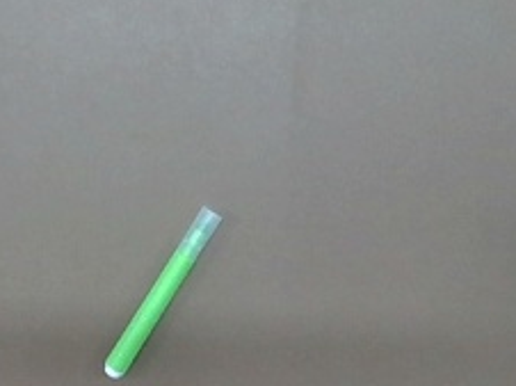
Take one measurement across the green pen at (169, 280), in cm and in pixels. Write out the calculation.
Physical size ≈ 13.1 cm
Endpoints: (109, 376), (213, 212)
Size in pixels = √((213 - 109)² + (376 - 212)²) = 194 px
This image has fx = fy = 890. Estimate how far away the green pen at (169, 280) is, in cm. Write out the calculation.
Depth = focal length × physical size / size in pixels = 890 × 13.1 / 194 = 60.1 cm
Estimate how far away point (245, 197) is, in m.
0.595
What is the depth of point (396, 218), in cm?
59.2
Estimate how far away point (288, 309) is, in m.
0.602
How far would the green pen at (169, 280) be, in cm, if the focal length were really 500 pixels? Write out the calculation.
Depth = focal length × physical size / size in pixels = 500 × 13.1 / 194 = 33.8 cm
